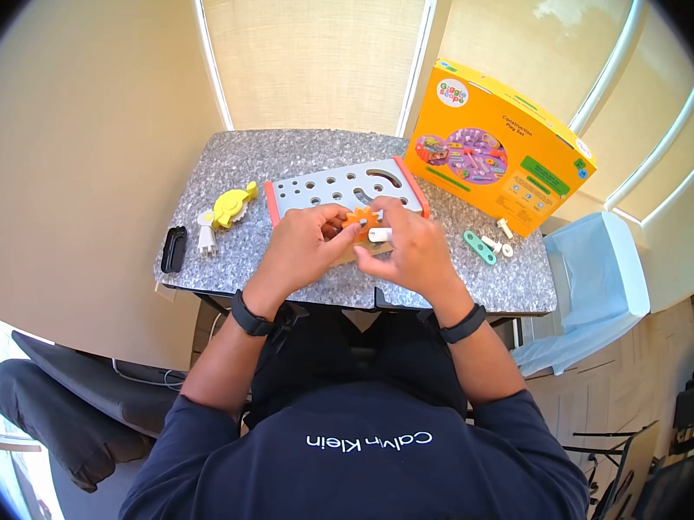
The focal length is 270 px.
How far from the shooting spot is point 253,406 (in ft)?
1.449

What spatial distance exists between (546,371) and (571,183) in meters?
1.111

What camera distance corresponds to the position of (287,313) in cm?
32.3

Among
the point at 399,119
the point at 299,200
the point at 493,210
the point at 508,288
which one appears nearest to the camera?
the point at 299,200

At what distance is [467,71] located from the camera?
382 millimetres

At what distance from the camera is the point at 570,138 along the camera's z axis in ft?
1.118

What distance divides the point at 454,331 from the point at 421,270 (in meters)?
0.101

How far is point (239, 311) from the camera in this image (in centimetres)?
28.4

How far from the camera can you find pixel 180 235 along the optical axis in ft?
1.657

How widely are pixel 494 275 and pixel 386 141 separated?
0.454 meters

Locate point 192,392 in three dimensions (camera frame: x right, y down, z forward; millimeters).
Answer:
(-205, 177, 278)

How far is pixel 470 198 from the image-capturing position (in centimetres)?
60.6

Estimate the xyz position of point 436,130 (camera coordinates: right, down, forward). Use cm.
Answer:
(19.5, -28.0, 50.3)

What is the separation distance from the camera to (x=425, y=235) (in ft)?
0.987

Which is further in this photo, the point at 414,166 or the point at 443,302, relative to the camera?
the point at 414,166

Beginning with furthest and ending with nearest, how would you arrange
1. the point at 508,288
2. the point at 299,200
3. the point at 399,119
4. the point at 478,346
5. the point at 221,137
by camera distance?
the point at 399,119, the point at 221,137, the point at 508,288, the point at 299,200, the point at 478,346

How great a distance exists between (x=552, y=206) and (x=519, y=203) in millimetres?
86

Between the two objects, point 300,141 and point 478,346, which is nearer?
point 478,346

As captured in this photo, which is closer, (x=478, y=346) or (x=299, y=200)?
(x=478, y=346)

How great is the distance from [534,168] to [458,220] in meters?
0.229

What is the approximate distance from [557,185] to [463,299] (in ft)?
1.248

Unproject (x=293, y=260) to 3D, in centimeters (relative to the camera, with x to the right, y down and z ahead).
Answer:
(-5.8, 0.0, 28.5)

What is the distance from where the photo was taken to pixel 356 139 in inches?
26.72
